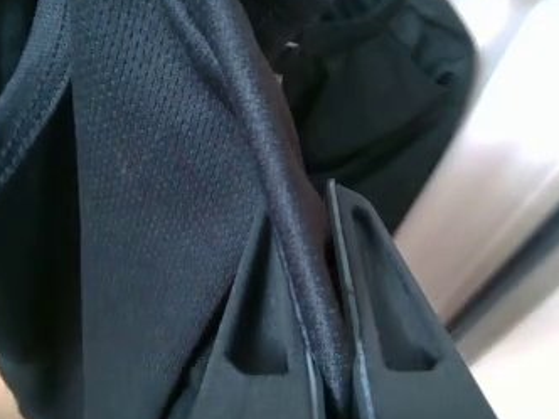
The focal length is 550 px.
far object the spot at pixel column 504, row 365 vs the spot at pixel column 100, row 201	the spot at pixel column 504, row 365
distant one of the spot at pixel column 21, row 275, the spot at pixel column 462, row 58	the spot at pixel column 462, row 58
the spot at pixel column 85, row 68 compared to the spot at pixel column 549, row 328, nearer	the spot at pixel column 85, row 68
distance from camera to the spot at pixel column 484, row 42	567 mm
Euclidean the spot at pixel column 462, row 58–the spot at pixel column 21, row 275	511 mm
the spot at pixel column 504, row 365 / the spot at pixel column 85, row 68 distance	680 mm
